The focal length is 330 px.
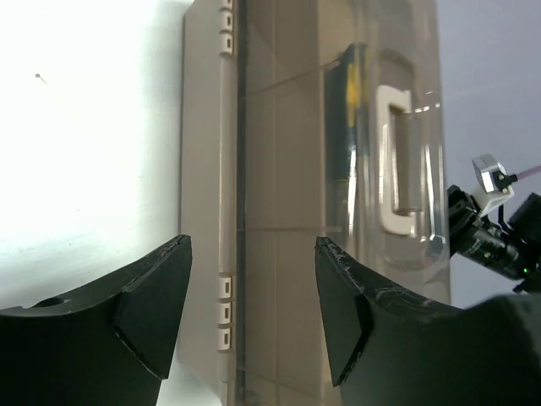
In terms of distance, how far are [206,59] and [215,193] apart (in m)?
0.12

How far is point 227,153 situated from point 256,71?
0.07m

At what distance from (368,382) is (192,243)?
0.811 feet

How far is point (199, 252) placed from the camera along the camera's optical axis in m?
0.29

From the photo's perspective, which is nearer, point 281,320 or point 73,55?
point 281,320

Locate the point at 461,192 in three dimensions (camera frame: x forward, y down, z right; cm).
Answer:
(45.7, -1.9, 27.5)

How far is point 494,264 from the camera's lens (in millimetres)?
459

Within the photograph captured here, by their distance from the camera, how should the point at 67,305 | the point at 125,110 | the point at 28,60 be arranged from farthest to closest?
the point at 125,110, the point at 28,60, the point at 67,305

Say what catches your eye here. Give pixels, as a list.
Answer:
- handle (386, 161)
- lid (287, 168)

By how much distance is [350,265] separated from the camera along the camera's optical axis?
10.6 centimetres

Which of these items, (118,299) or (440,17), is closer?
(118,299)

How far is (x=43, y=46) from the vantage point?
27.8cm

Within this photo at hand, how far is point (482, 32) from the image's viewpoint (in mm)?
585

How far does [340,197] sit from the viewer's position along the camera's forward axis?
0.22 meters

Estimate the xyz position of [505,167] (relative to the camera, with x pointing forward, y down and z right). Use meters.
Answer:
(0.613, -0.073, 0.452)

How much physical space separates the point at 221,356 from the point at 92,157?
0.679 ft

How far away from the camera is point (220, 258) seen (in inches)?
10.22

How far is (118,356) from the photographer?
0.08 meters
